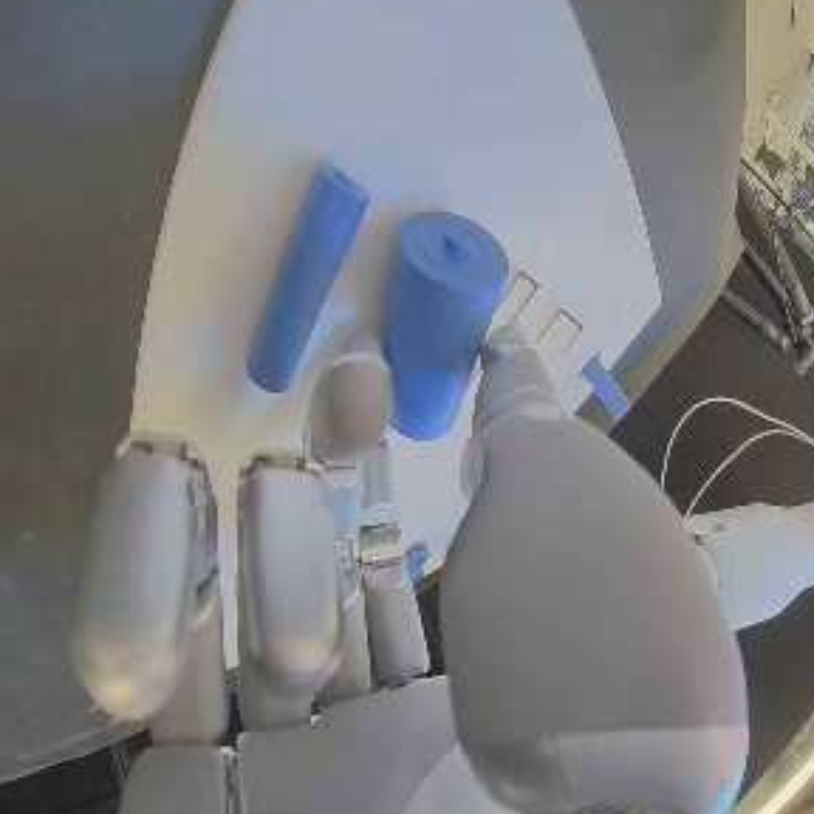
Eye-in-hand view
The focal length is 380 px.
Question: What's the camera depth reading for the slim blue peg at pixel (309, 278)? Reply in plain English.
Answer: The depth of the slim blue peg at pixel (309, 278) is 8.3 centimeters.

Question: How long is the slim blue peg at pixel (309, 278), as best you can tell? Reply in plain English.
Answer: Measured end to end, the slim blue peg at pixel (309, 278) is approximately 4.9 centimeters.

